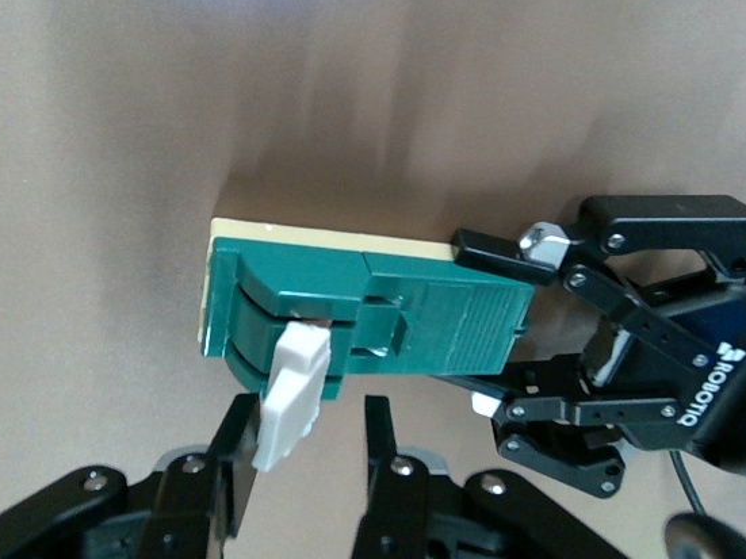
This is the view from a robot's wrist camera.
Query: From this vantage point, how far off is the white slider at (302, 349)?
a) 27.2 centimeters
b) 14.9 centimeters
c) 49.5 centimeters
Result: b) 14.9 centimeters
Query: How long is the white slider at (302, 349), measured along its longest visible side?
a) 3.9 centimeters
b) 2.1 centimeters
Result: a) 3.9 centimeters
